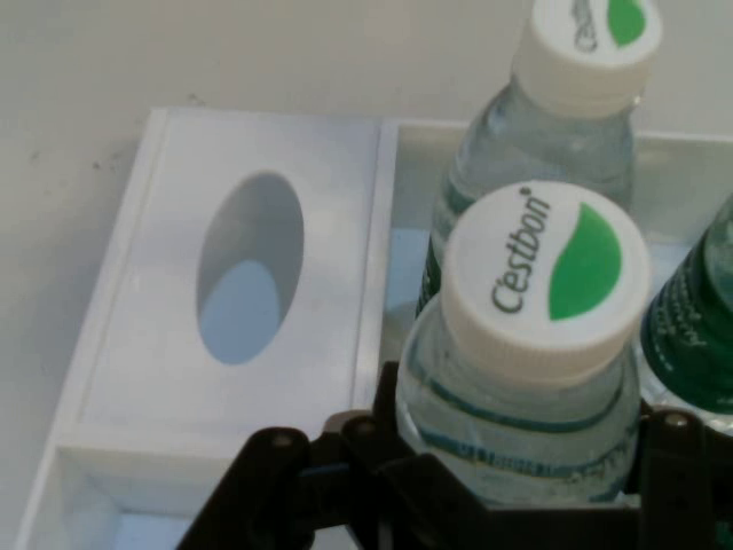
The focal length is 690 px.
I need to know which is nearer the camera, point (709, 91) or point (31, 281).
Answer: Point (31, 281).
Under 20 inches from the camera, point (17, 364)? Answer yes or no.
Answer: Yes.
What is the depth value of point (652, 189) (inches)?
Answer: ~12.7 inches.
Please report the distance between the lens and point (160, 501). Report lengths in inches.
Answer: ~10.5 inches.
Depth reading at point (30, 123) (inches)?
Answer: ~16.0 inches.
